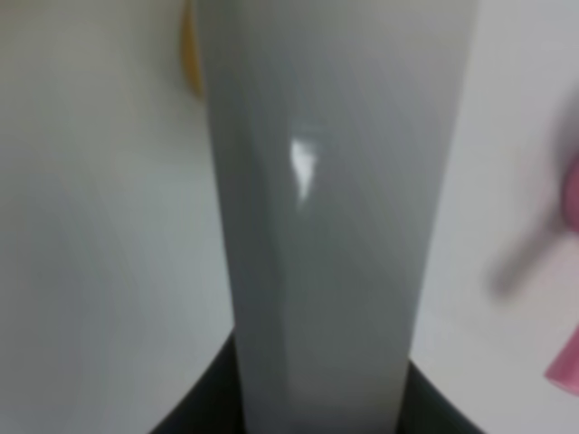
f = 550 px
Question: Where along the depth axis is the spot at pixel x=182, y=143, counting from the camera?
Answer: approx. 11.6 inches

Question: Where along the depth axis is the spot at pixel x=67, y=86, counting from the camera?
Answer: approx. 11.1 inches

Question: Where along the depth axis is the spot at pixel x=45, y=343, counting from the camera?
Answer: approx. 12.0 inches

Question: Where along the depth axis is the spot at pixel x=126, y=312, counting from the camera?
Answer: approx. 12.1 inches

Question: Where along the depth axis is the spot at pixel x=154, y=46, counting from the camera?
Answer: approx. 11.2 inches

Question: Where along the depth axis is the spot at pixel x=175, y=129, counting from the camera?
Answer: approx. 11.5 inches

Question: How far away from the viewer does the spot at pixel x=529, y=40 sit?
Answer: approx. 12.1 inches

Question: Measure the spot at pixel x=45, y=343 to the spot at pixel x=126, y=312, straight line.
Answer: approx. 1.8 inches

